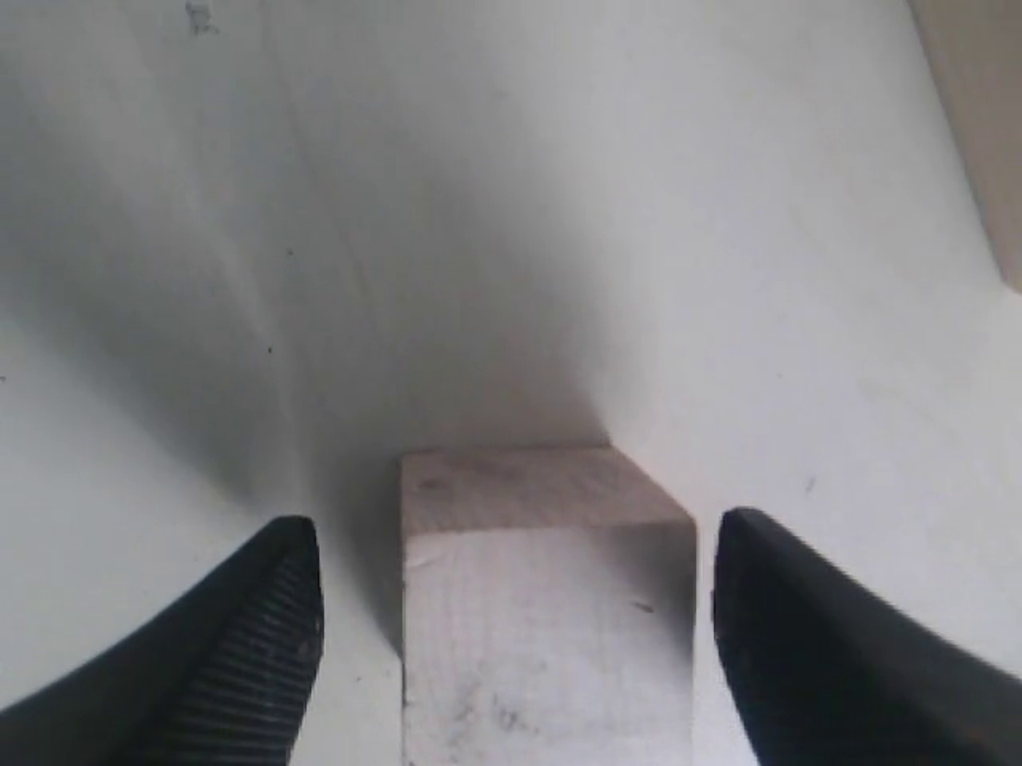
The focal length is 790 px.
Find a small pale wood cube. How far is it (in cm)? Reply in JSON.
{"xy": [551, 557], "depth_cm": 10.0}
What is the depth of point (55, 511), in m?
0.129
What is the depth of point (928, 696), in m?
0.070
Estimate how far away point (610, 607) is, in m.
0.102
